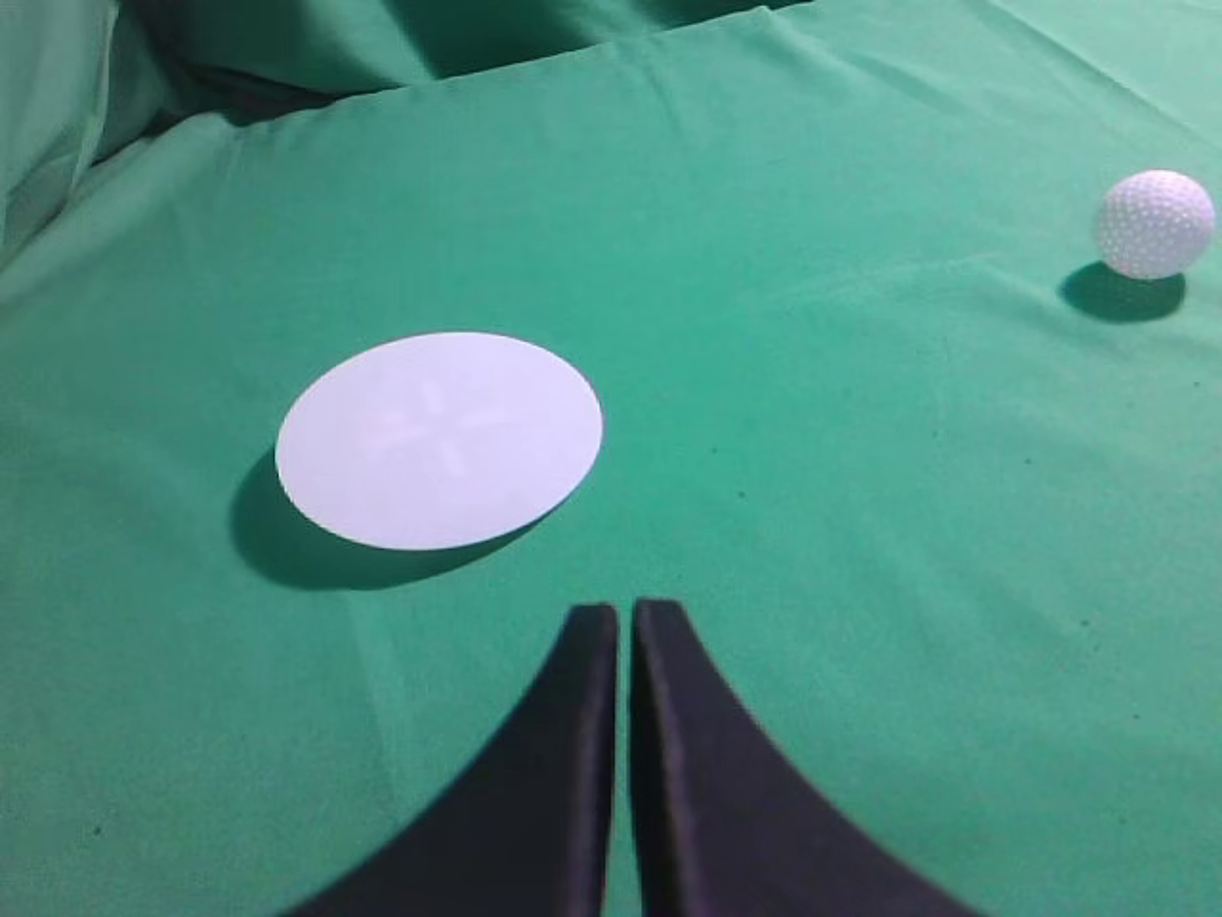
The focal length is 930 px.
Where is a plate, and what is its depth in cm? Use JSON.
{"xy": [442, 442], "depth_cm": 28.0}
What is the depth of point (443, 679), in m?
0.231
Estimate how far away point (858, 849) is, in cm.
6.9
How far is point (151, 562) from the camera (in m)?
0.272
